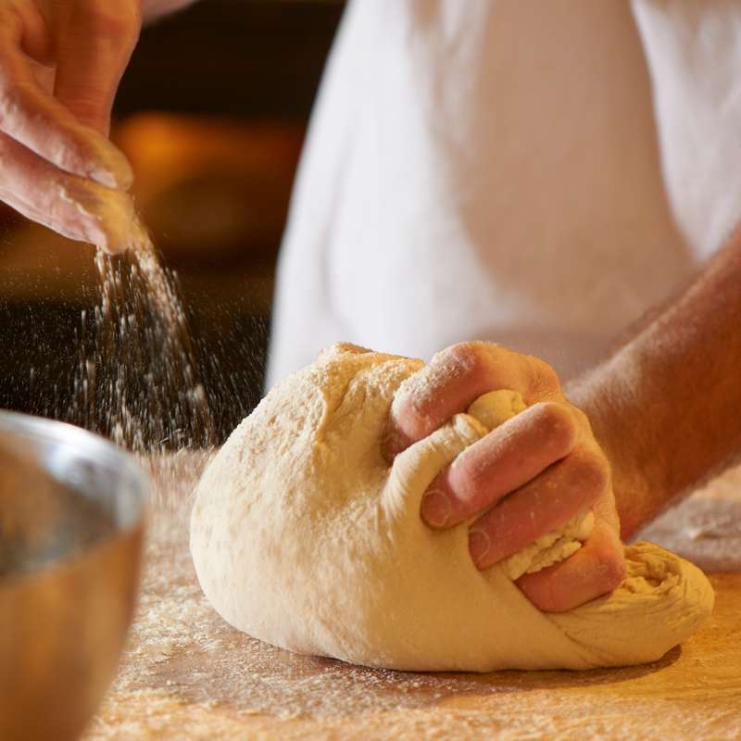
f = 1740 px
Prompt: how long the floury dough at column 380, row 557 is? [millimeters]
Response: approximately 180 millimeters

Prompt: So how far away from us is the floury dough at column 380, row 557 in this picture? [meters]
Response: approximately 0.616 meters

